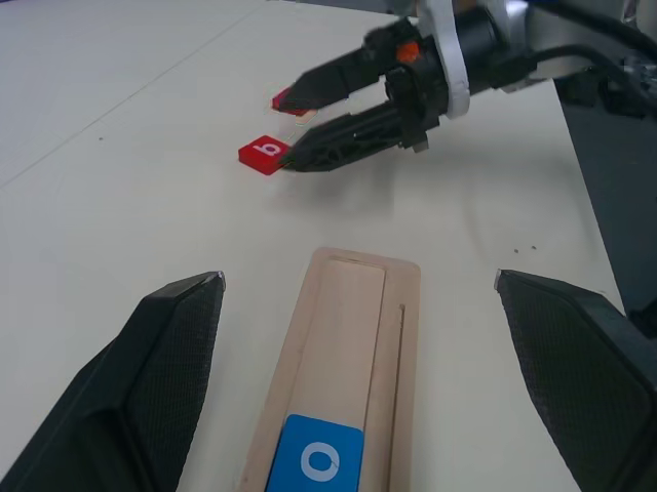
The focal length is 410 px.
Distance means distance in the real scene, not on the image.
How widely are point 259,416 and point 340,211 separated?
0.148 m

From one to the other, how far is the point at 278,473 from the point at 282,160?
0.162 metres

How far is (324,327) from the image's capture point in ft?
0.697

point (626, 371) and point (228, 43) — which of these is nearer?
point (626, 371)

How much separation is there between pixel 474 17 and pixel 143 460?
243mm

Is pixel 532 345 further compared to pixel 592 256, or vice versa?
pixel 592 256

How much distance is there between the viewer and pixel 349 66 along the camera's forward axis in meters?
0.250

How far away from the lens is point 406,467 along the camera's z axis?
0.166 m

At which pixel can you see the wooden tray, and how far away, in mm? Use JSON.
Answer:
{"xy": [349, 338], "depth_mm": 209}

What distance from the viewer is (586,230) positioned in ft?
0.942

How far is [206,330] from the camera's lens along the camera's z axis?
0.089 metres

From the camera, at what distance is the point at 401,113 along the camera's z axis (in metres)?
0.222

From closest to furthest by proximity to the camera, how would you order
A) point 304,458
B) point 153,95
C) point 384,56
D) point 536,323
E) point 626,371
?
point 626,371 < point 536,323 < point 304,458 < point 384,56 < point 153,95

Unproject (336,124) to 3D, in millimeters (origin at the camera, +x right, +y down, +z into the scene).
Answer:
(4, -71, 233)

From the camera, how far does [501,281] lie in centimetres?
10.3

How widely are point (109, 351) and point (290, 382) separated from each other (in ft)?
0.440

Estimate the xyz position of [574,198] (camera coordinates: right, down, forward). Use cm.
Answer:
(19.0, -3.8, 31.0)

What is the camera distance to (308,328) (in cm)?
21.0
